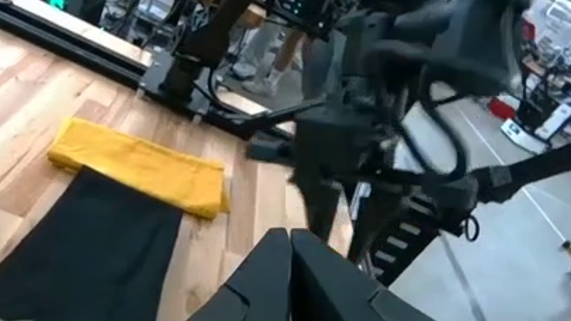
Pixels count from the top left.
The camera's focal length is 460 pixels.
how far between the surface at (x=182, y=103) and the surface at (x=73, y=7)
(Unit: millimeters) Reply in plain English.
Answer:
The distance separating the surface at (x=182, y=103) and the surface at (x=73, y=7) is roughly 1258 millimeters.
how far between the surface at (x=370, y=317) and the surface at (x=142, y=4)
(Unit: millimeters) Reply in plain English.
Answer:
The distance separating the surface at (x=370, y=317) and the surface at (x=142, y=4) is roughly 2886 millimeters.
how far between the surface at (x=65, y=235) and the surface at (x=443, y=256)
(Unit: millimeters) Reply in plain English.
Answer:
The distance separating the surface at (x=65, y=235) and the surface at (x=443, y=256) is roughly 2694 millimeters.
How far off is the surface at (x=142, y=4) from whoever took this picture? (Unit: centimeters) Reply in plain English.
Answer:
Seen from the camera, the surface at (x=142, y=4) lies at a depth of 265.5 centimeters.
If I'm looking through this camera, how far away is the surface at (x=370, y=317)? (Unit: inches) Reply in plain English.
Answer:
The z-distance from the camera to the surface at (x=370, y=317) is 2.6 inches.
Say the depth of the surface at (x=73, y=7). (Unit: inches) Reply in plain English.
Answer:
Measured from the camera, the surface at (x=73, y=7) is 68.8 inches away.
